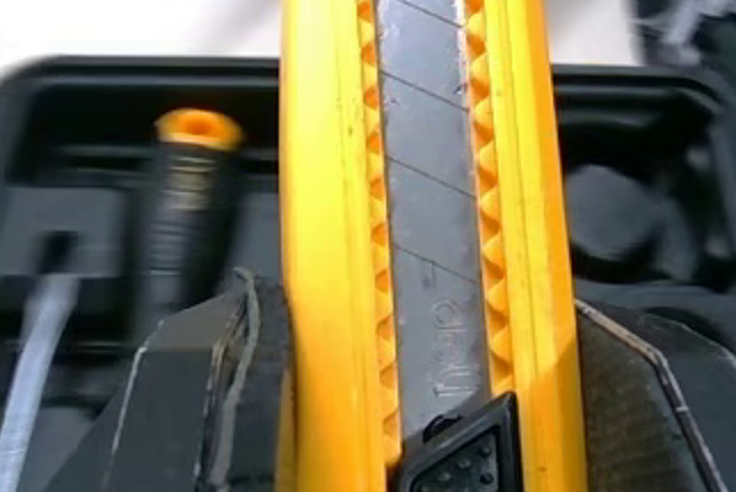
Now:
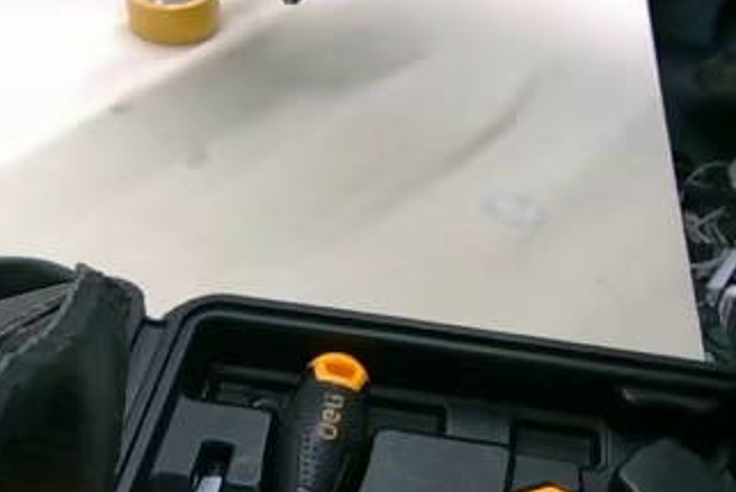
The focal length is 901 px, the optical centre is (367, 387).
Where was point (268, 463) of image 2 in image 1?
[125, 250]
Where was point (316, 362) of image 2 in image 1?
[164, 121]
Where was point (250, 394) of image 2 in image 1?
[101, 175]
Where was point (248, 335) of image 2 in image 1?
[84, 102]
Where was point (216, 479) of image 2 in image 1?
[62, 276]
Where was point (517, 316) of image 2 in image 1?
hidden
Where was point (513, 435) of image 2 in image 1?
hidden
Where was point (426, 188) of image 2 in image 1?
out of view
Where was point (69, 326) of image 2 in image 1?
on the gripper
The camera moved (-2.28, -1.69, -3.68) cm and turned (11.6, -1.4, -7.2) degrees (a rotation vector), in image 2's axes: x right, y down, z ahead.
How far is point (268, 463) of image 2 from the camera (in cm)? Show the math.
Match in image 1: (125, 250)
Lens distortion: small
Corrected for the turn = (125, 250) rotated by (-11.6, 1.4, 7.2) degrees = (159, 406)
Parallax in x = 159 - 268 = -109 px
Pixels from centre = 159 - 367 = -208 px
Depth = (focal length * move right - pixels from centre * move ahead) / parallax = (901 * (-2.28) - (-208) * (-3.68)) / (-109) = (-2054.28 - 765.44) / (-109) = -2819.72 / (-109) = 25.9 cm
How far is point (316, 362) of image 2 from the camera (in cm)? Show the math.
Match in image 1: (164, 121)
Lens distortion: small
Corrected for the turn = (164, 121) rotated by (-11.6, 1.4, 7.2) degrees = (217, 290)
Parallax in x = 217 - 316 = -99 px
Pixels from centre = 217 - 367 = -150 px
Depth = (focal length * move right - pixels from centre * move ahead) / parallax = (901 * (-2.28) - (-150) * (-3.68)) / (-99) = (-2054.28 - 552) / (-99) = -2606.28 / (-99) = 26.3 cm
